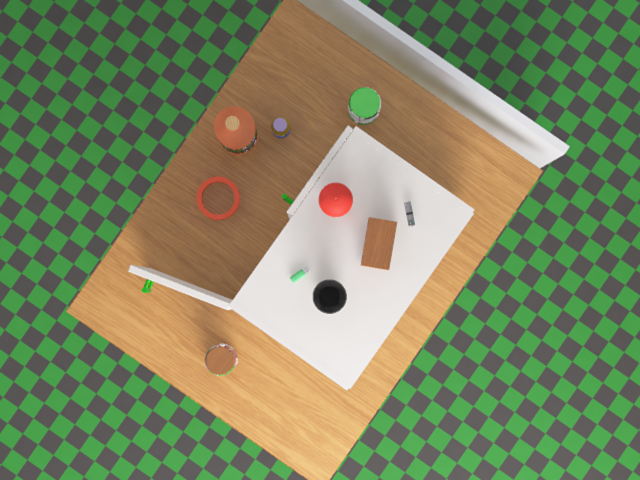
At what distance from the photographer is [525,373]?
4.982 meters

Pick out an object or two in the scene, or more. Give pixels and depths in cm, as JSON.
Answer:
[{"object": "jar", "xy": [364, 106], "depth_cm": 393.8}, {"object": "block", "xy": [379, 243], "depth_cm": 357.6}]

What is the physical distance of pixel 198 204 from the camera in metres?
4.057

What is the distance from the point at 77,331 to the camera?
196.25 inches

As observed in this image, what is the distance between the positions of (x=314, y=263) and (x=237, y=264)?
0.475 meters

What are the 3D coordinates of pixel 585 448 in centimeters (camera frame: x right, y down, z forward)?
(74.5, 58.5, 497.6)

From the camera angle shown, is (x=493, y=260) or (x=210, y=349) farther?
(x=493, y=260)

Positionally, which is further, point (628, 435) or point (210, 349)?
point (628, 435)

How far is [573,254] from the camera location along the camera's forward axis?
16.381 feet

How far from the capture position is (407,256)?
3.637 meters

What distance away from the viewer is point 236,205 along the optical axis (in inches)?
159.73

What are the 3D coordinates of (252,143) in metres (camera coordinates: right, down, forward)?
(-0.151, -0.216, 3.981)

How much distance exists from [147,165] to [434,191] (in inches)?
60.71

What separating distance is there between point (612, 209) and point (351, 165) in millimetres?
1554

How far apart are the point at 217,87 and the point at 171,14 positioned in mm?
245

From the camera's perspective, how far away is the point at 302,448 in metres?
4.064

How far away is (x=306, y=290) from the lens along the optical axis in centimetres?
363.5
